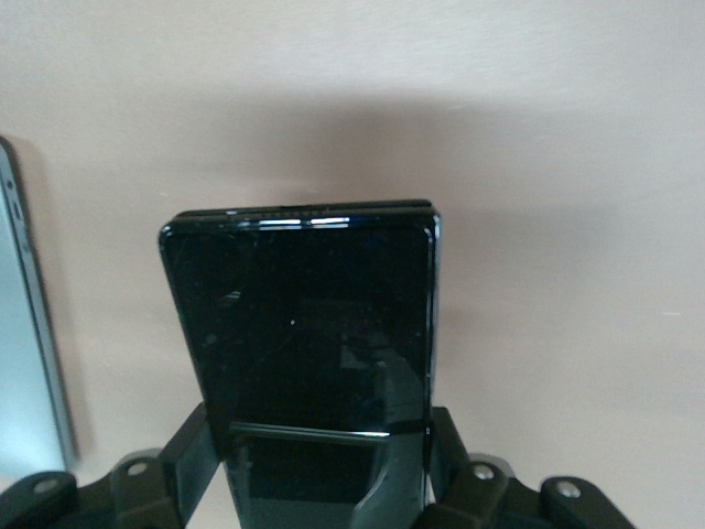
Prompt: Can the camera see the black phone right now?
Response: yes

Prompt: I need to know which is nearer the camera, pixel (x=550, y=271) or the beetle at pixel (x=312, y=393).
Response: not in the image

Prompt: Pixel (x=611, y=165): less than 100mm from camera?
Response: no

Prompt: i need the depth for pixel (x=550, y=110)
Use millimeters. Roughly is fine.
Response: 163

